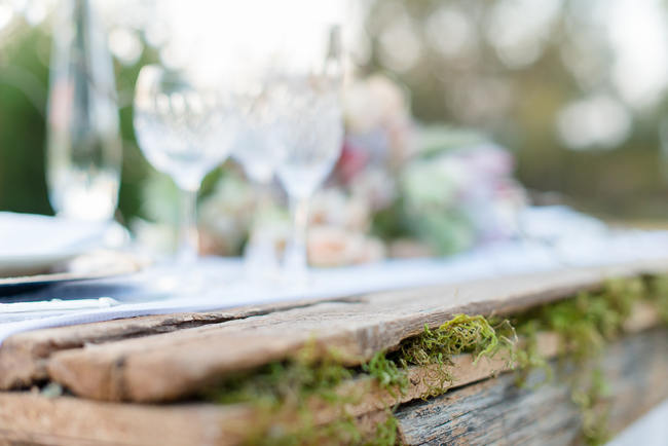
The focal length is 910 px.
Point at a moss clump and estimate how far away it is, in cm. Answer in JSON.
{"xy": [453, 345], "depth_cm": 59.9}
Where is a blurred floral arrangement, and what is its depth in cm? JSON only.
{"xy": [371, 192], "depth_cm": 106.5}
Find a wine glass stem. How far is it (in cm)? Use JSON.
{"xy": [298, 239], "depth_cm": 75.0}
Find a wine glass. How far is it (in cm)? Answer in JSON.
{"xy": [307, 139], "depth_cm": 73.5}
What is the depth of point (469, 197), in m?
1.115
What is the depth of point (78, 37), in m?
0.940
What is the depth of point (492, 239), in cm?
113.0
